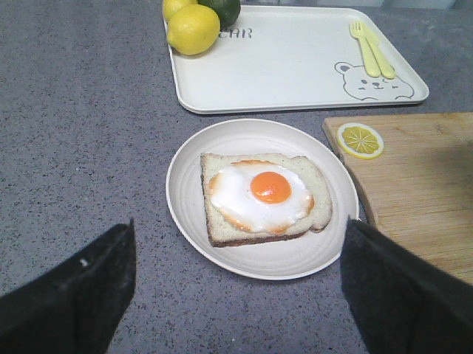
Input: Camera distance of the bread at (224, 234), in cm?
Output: 34.1 centimeters
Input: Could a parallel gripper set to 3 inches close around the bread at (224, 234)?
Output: No
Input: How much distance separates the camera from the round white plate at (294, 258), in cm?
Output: 34.9 centimeters
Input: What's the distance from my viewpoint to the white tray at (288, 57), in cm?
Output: 57.7 centimeters
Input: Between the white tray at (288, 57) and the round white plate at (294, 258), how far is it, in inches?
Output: 13.6 inches
